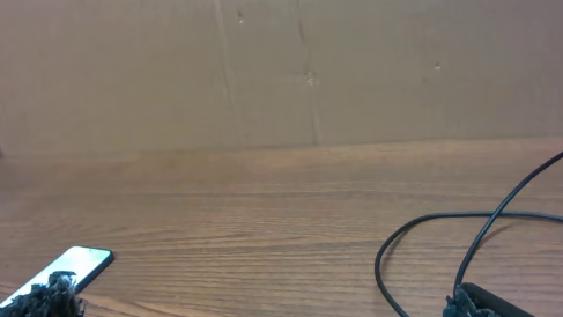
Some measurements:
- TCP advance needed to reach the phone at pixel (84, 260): 28.6 cm.
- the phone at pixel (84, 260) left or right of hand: Left.
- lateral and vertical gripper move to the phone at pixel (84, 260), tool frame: 22.6 cm left and 22.3 cm down.
